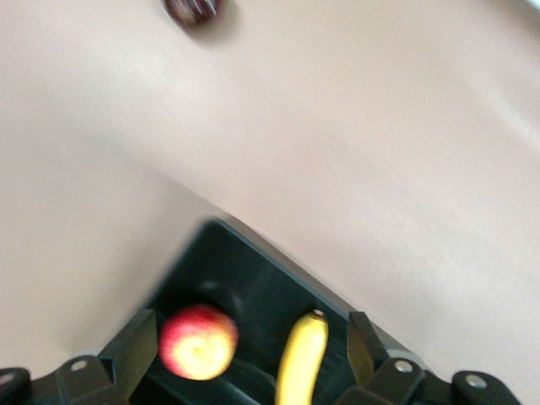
Please estimate how far the apple seen at 199,337 lies ahead of the gripper tips along its pointing axis. (in m)
=> 0.153 metres.
fingers to the banana seen at 300,362 how far
(in m)
=> 0.212 metres.
how far is the apple seen at 199,337 off the gripper centerline, left or right in m?
=> 0.063 metres to the left.
For the tool to point directly at the apple seen at 199,337, does it move up or down in the camera picture?
=> Down.
